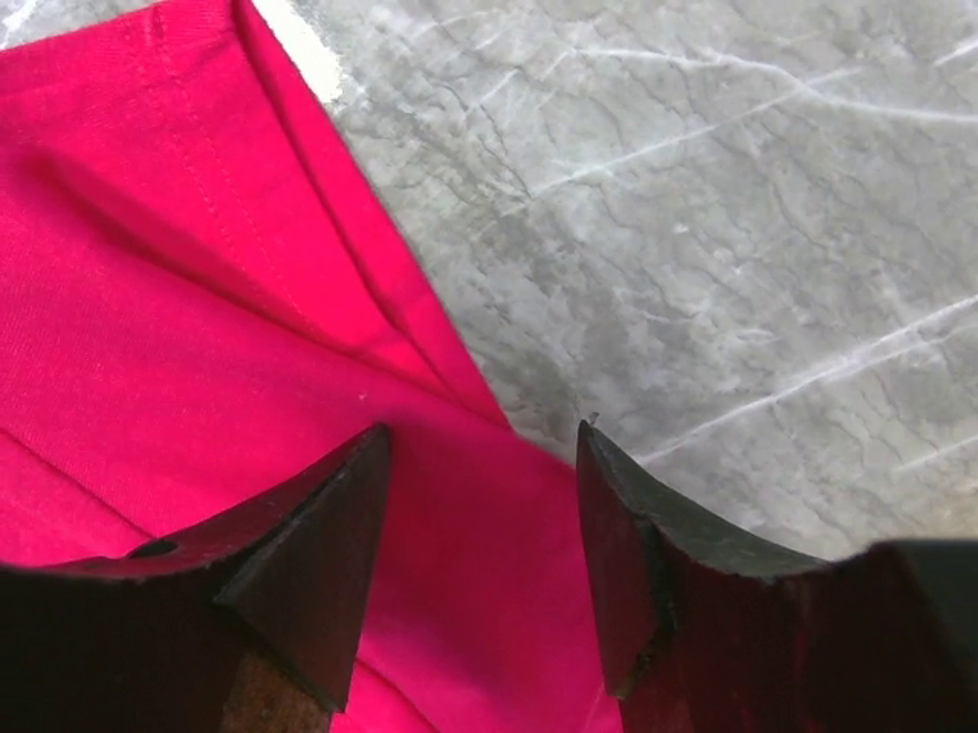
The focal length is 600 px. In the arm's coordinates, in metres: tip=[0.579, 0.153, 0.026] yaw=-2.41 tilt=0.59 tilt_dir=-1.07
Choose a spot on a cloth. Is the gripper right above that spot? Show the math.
Cloth: at (219, 309)
Spot straight below the gripper: (477, 429)
Offset right in the picture ≈ -0.058 m
Offset up in the picture ≈ 0.034 m
Picture right, in the arm's axes = (cos(yaw), sin(yaw)) = (cos(-2.41), sin(-2.41)) = (-0.744, -0.668)
Picture up, in the arm's axes = (-sin(yaw), cos(yaw)) = (0.668, -0.744)
Move = offset right × picture right + offset up × picture up = -0.058 × (-0.744, -0.668) + 0.034 × (0.668, -0.744) = (0.066, 0.013) m
Target = tip + move = (0.579, 0.153) + (0.066, 0.013) = (0.645, 0.166) m
Length of the move = √(0.066² + 0.013²) = 0.067 m
Lined up (within 0.02 m)? 0.067 ≥ 0.02, so no
